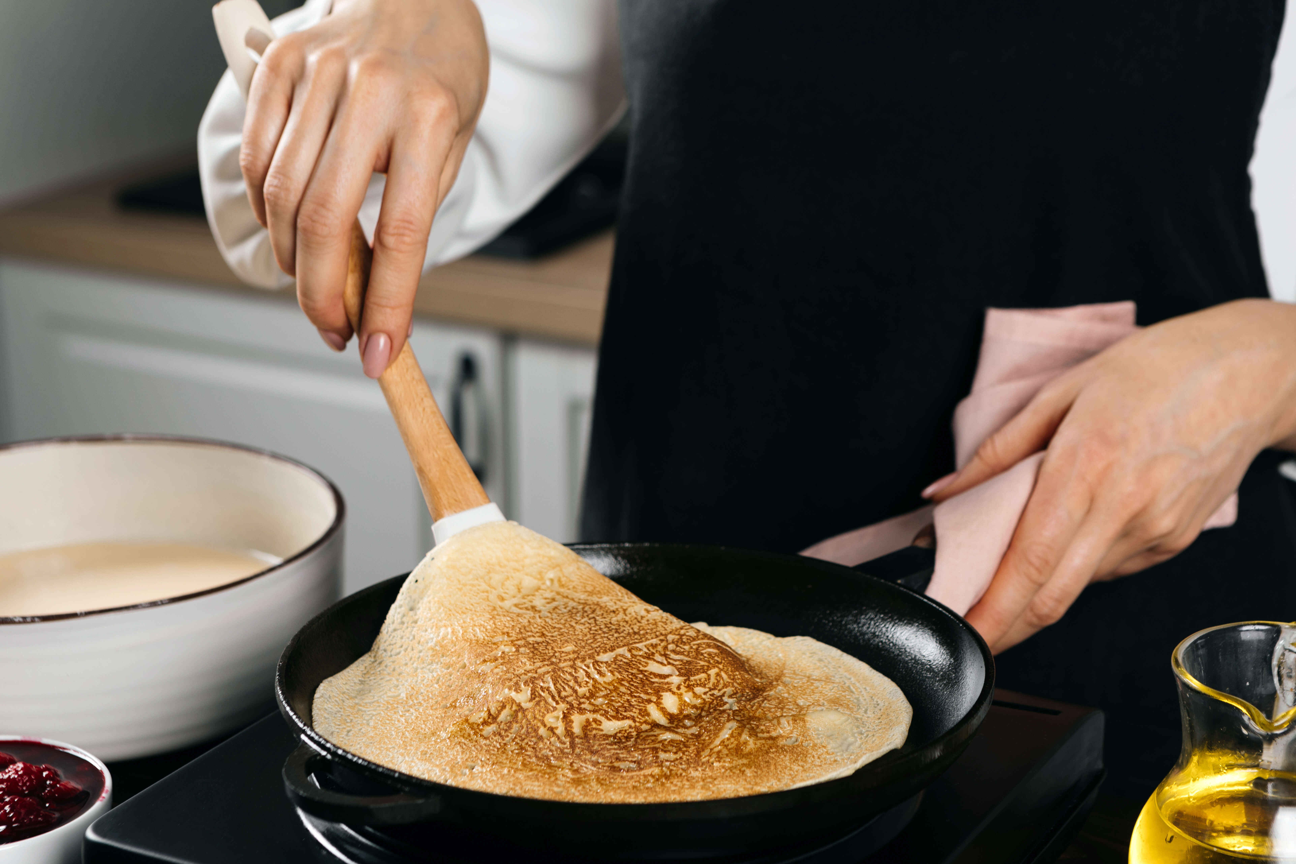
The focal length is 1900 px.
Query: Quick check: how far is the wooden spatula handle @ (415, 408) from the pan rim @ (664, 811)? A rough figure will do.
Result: roughly 26 cm
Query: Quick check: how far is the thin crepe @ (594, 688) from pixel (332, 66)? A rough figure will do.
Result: roughly 30 cm
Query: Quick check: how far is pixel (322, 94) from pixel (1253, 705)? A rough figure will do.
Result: roughly 44 cm
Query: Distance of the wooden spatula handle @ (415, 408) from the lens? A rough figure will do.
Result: roughly 78 cm
